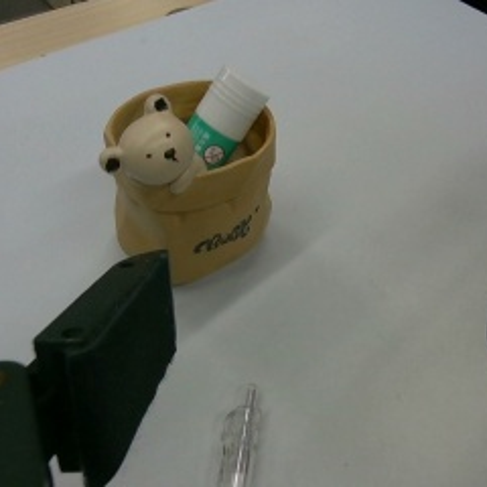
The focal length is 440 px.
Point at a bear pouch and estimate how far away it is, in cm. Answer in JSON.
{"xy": [207, 222], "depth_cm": 20.6}
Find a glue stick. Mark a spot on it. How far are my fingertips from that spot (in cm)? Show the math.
Where the fingertips would meet: at (335, 273), depth ~ 11.4 cm
Glue stick: at (234, 102), depth ~ 19.8 cm
Forward = object depth - fingertip depth = 19.8 - 11.4 = 8.4 cm
Right of the fingertips ~ -3.8 cm
Down from the fingertips ~ -7.1 cm
Distance = sqrt(forward**2 + right**2 + down**2) = sqrt(8.4**2 + (-3.8)**2 + (-7.1)**2) = 11.6 cm
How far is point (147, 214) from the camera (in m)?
0.199
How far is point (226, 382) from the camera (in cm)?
21.3
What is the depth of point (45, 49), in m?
0.381
